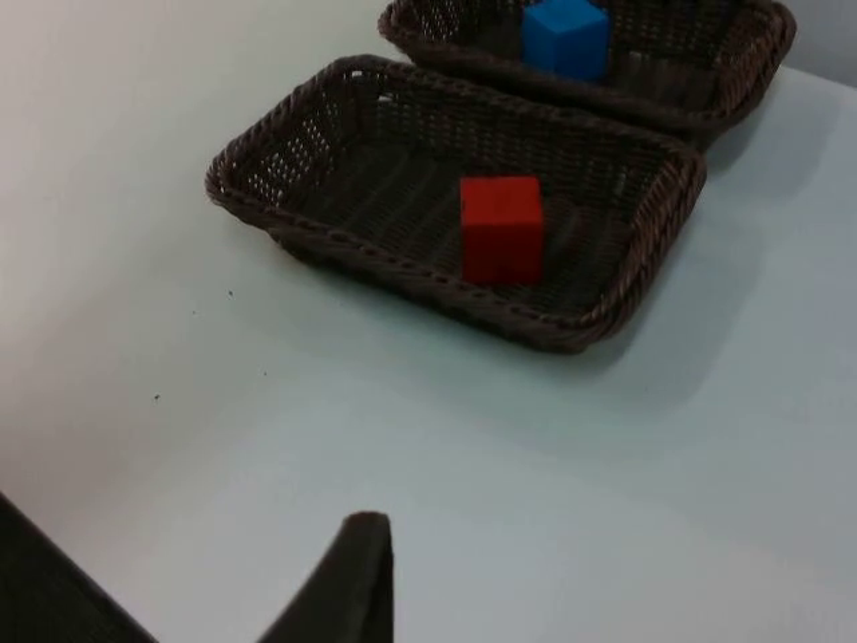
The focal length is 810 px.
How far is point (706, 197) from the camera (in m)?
0.60
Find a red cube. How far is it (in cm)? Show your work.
Position in the image: (502, 228)
Edge pixels: (500, 177), (503, 284)
Size in pixels = sqrt((503 - 500)**2 + (284 - 177)**2) = 107 px
Physical size ~ 6.7 cm
Depth = focal length * physical size / size in pixels = 810 * 6.7 / 107 = 50.7 cm
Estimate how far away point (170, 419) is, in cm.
48.1
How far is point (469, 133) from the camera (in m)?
0.60
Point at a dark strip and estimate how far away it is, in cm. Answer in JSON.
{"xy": [40, 590], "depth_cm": 41.0}
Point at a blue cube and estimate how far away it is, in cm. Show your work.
Position in the image: (565, 35)
Edge pixels: (522, 41), (608, 41)
Size in pixels = 608 - 522 = 86 px
Physical size ~ 6.7 cm
Depth = focal length * physical size / size in pixels = 810 * 6.7 / 86 = 63.1 cm
